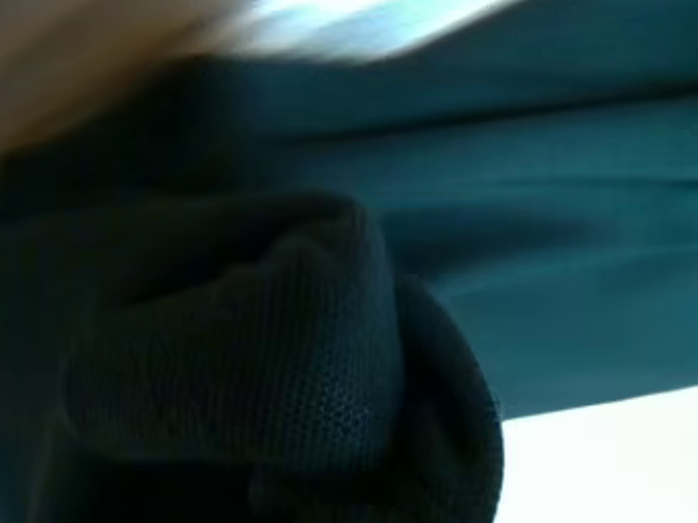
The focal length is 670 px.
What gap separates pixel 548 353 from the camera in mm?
220

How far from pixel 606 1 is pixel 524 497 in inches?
7.04

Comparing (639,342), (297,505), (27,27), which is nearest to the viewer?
(297,505)

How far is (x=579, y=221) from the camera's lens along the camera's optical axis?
19.5 centimetres

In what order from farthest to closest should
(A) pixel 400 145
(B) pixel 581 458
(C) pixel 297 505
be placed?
(B) pixel 581 458, (A) pixel 400 145, (C) pixel 297 505

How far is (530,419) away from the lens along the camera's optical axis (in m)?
0.233

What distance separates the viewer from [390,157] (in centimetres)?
17.7

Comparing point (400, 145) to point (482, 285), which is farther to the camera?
point (482, 285)

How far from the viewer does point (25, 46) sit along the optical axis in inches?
6.05

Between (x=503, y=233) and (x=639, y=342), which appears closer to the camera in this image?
(x=503, y=233)

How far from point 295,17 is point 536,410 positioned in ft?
0.504

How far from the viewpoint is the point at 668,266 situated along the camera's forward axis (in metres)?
0.209

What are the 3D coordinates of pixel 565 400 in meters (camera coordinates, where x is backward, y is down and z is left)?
(-0.231, 0.049, -0.076)

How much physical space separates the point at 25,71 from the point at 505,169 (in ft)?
0.400

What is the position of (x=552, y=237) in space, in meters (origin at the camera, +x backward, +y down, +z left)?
(-0.197, -0.007, -0.061)

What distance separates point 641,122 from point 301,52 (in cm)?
9.6

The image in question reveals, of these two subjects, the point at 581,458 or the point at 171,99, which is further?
the point at 581,458

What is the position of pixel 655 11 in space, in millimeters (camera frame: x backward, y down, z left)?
(-168, -65, -80)

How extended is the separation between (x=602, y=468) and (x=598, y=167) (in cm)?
12.7

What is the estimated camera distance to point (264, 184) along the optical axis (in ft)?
0.578

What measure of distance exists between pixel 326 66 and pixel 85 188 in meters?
0.067

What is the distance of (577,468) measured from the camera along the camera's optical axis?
249 millimetres

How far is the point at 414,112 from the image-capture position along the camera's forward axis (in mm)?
173
